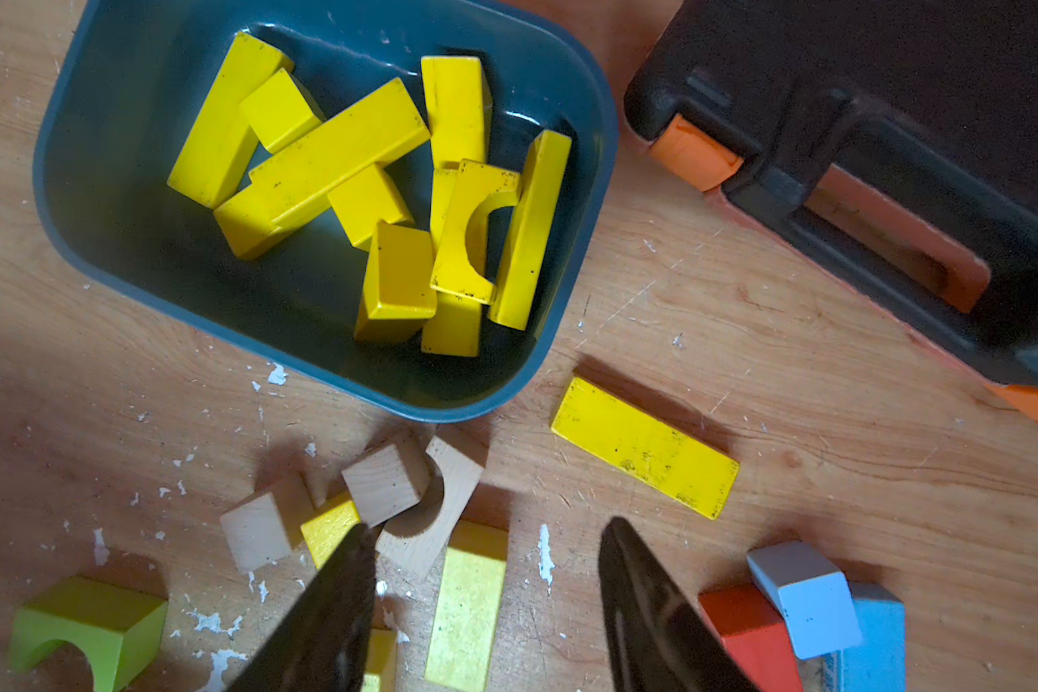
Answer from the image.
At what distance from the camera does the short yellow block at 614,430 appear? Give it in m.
about 0.227 m
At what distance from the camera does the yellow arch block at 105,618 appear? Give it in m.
about 0.233 m
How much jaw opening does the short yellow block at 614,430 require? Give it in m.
about 0.029 m
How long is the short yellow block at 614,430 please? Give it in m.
about 0.090 m
